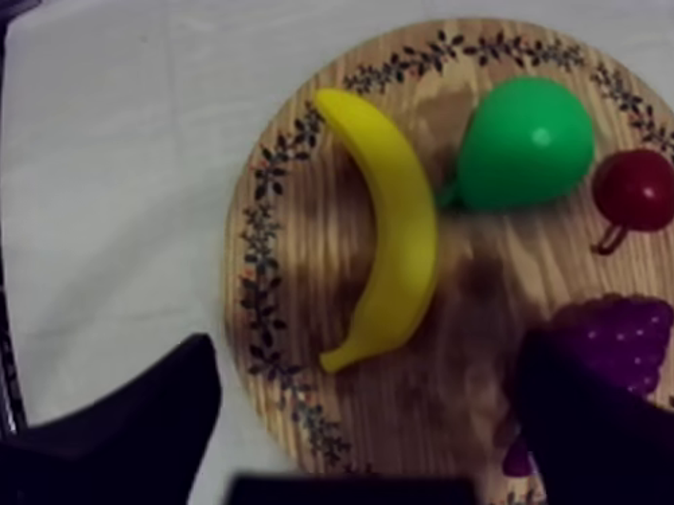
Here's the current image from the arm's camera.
<question>What's the distance from my viewpoint to the yellow banana located at (x=393, y=228) in mm? Return JSON.</question>
<answer>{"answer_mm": 252}</answer>
<question>I need to know if the round wooden board located at (x=487, y=289) is closer than 100 millimeters to the camera. Return JSON.</question>
<answer>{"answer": false}</answer>
<question>600 millimeters: is the spot at (x=253, y=67) farther than that from the camera? Return JSON.</question>
<answer>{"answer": false}</answer>
<question>Please compare the spot at (x=85, y=384) and the small red fruit located at (x=635, y=188) and say which is nearer to the camera. Return JSON.</question>
<answer>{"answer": "small red fruit located at (x=635, y=188)"}</answer>
